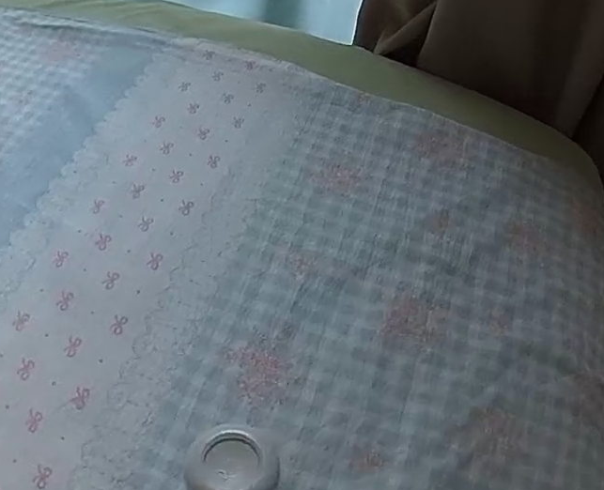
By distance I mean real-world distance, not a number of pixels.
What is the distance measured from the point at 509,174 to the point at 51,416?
466mm

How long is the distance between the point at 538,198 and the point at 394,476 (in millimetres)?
328

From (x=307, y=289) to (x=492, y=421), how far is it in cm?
16.8

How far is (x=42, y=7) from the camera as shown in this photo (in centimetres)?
68.2

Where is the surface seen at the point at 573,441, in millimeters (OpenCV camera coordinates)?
(211, 138, 386)

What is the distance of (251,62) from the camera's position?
61.3 cm

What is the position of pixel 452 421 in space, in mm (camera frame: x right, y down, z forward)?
(106, 117, 375)

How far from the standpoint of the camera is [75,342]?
1.252 feet

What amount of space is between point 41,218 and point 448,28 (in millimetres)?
486

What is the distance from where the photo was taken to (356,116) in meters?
0.570

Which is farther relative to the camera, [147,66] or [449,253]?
[147,66]

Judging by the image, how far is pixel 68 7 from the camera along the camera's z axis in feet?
2.257

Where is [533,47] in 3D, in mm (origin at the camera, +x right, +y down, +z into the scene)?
(274, -242, 617)

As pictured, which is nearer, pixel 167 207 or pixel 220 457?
pixel 220 457

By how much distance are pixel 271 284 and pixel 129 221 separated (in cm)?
13.0

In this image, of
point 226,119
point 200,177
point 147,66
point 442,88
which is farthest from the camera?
point 442,88

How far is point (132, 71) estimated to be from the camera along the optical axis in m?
0.591

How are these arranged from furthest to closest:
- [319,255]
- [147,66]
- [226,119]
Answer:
[147,66] > [226,119] > [319,255]

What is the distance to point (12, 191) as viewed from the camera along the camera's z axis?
0.467 m

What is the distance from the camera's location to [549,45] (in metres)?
0.613

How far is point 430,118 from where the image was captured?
0.580 meters

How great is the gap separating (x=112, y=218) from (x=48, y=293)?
0.281ft

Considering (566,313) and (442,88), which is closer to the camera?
(566,313)
